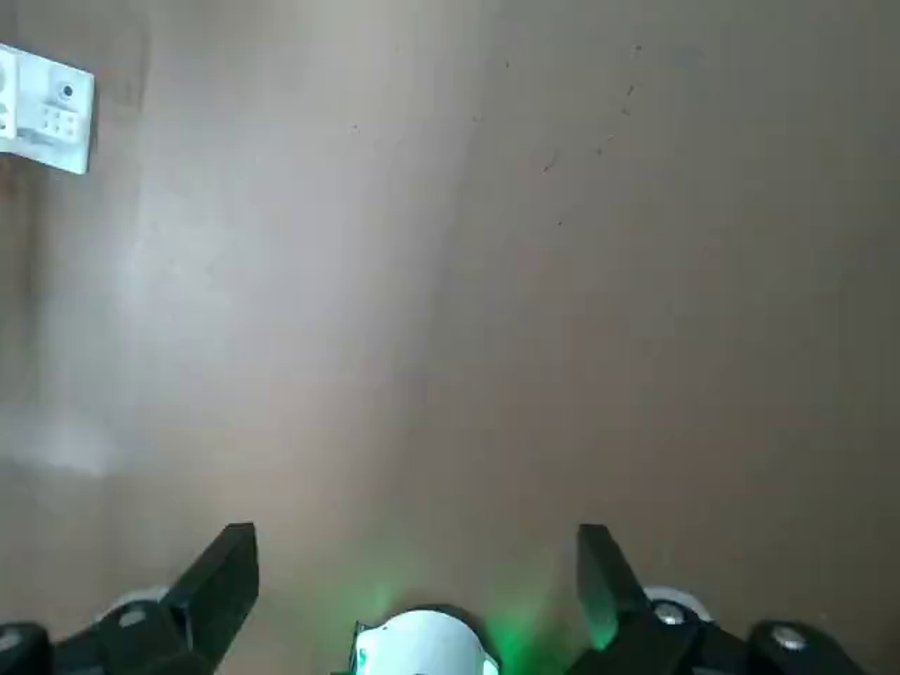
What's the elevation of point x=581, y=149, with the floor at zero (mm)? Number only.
0
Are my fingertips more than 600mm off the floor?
no
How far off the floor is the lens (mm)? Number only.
564
